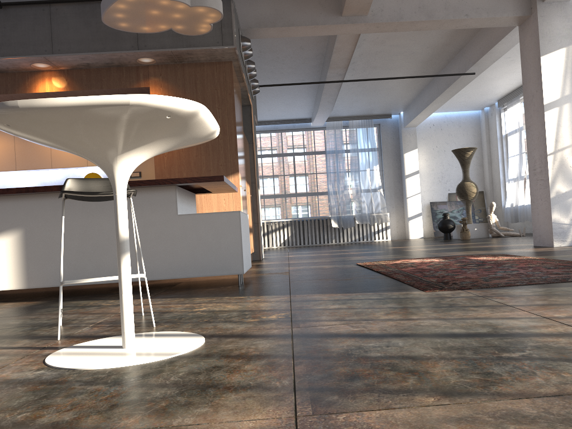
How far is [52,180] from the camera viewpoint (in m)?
7.08

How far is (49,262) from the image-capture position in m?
4.23

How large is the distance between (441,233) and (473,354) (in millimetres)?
14389

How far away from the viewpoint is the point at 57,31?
586 centimetres

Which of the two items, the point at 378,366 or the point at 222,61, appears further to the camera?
the point at 222,61

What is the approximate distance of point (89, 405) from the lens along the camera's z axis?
1366mm

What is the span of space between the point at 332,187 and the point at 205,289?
37.9ft

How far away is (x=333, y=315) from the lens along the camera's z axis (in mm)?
2554

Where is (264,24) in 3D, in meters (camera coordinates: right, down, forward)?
(-0.61, -2.84, 7.01)

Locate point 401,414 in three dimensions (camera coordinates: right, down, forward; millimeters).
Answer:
(221, 441, 1156)

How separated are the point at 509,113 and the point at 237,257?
12.4 metres

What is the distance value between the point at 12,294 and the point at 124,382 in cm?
422

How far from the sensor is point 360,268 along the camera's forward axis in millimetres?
5354

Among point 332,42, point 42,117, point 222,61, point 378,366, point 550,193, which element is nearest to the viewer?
point 378,366

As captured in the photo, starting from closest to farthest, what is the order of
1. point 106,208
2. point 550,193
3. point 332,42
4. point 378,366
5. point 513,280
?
point 378,366 → point 513,280 → point 106,208 → point 550,193 → point 332,42

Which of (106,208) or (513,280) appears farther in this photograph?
(106,208)

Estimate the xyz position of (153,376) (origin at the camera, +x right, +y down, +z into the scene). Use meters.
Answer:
(-0.50, 0.49, 1.61)

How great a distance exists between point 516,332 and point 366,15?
20.3 feet

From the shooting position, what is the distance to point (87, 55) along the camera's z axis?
5904 mm

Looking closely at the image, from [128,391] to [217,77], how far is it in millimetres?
5529

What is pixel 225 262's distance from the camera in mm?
4290

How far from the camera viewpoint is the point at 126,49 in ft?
19.3
